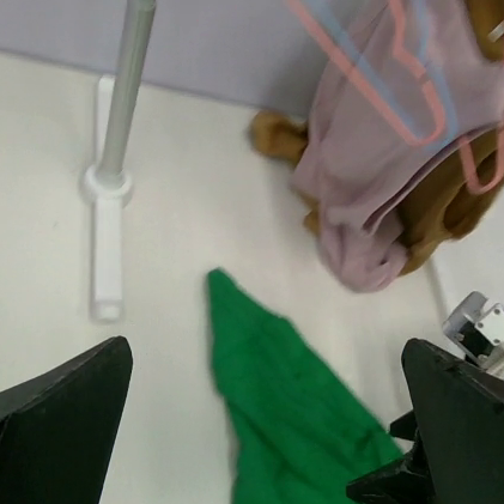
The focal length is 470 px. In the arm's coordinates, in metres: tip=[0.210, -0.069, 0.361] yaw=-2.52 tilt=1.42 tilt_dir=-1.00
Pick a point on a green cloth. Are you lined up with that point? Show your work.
Green cloth: pixel (299, 444)
Going straight down, the gripper lands at: (130, 495)
Offset right in the image ≈ 0.161 m
Offset up in the image ≈ 0.057 m
Image right, in the arm's axes = (cos(yaw), sin(yaw)) = (cos(-2.52), sin(-2.52)) = (-0.813, -0.582)
Image up, in the arm's axes = (-sin(yaw), cos(yaw)) = (0.582, -0.813)
Move = offset right · image right + offset up · image up = 0.161 · (-0.813, -0.582) + 0.057 · (0.582, -0.813) = (-0.098, -0.140) m
New position = tip + move = (0.210, -0.069) + (-0.098, -0.140) = (0.112, -0.209) m
Length of the move = √((-0.098)² + (-0.140)²) = 0.171 m
Lined up (within 0.02 m)? 0.171 ≥ 0.02, so no
